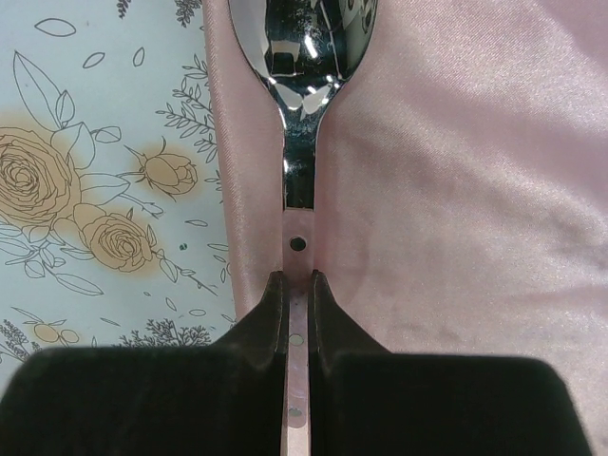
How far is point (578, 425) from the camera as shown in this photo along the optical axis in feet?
0.101

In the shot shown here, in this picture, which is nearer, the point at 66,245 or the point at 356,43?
the point at 356,43

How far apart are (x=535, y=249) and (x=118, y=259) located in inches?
6.71

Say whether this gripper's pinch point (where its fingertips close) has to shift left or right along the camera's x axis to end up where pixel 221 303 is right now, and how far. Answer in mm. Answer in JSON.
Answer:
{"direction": "left", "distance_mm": 35}

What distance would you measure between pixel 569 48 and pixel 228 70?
10.8 cm

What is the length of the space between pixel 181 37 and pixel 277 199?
2.42 inches

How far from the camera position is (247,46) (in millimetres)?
107

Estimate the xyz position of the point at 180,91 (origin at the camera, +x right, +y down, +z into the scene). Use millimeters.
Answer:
(-41, -47, 125)

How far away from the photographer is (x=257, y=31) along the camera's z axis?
105mm

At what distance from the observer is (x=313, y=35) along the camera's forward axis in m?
0.105

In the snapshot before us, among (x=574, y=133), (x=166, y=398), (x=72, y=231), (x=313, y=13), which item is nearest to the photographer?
(x=166, y=398)

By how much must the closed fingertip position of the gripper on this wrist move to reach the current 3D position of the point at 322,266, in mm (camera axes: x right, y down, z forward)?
(9, -5, 4)

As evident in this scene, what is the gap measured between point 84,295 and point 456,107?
169mm

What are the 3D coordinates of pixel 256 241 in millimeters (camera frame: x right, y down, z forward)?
(-19, 4, 147)

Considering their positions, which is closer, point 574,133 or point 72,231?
point 574,133

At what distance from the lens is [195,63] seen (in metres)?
0.121

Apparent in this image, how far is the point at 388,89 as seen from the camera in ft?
0.401

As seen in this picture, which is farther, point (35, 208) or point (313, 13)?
point (35, 208)

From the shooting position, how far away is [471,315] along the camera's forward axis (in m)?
0.164

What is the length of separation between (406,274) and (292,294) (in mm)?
60

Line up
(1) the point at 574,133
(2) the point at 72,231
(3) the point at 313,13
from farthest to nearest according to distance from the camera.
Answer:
(2) the point at 72,231
(1) the point at 574,133
(3) the point at 313,13

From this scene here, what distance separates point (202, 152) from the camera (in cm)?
13.4

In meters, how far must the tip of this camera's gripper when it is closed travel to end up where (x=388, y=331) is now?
0.051

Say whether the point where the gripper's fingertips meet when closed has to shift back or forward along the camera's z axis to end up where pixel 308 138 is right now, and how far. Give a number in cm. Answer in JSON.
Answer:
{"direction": "back", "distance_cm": 2.7}

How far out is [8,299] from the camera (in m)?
0.166

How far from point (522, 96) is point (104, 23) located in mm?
136

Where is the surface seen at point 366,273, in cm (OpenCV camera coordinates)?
(2.6, 1.7, 15.5)
